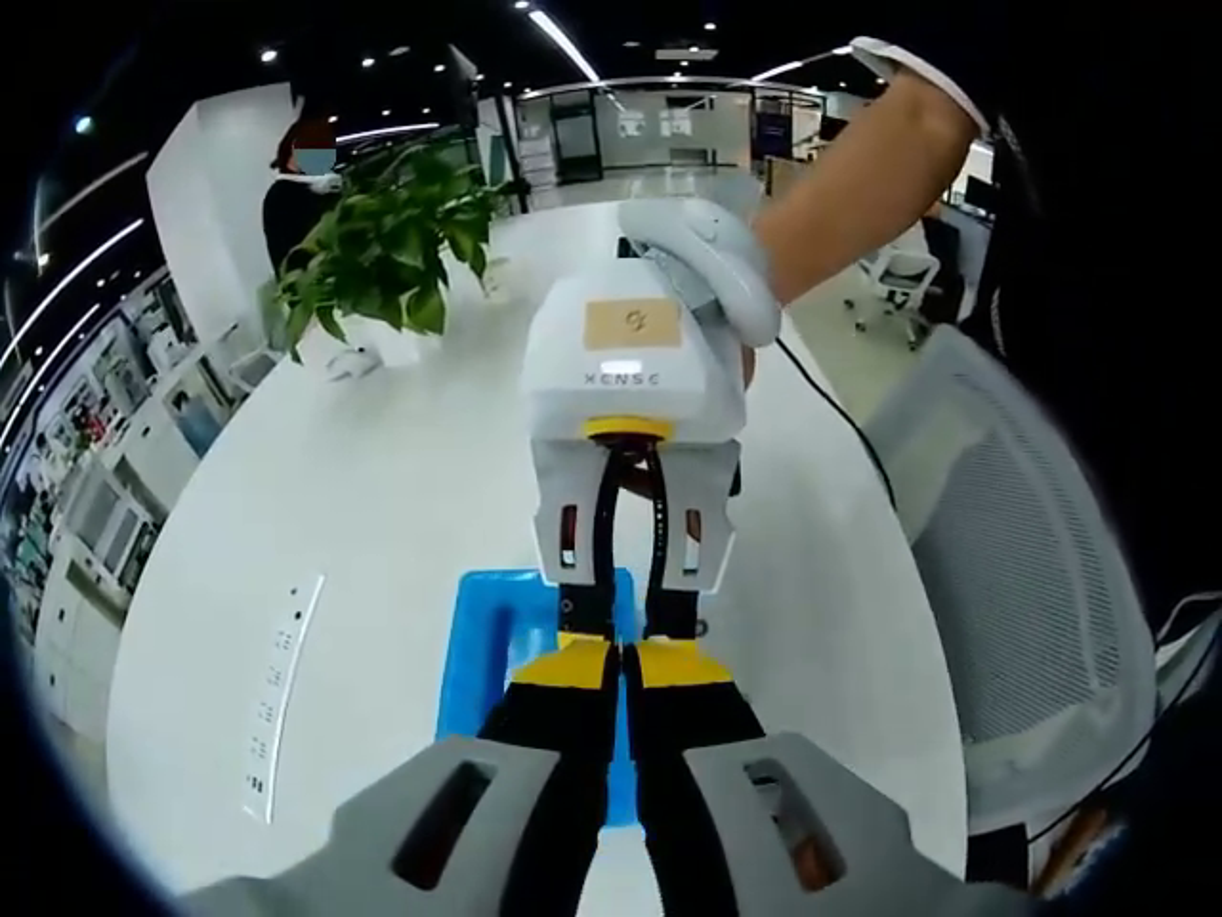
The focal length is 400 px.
With the blue container at (503,629) as the destination, does the tan label travel closer to the camera or farther from the camera? Format: JSON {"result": "farther"}
Using the tan label as the origin, is the blue container at (503,629) up or down along the image's vertical axis? Format: JSON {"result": "down"}
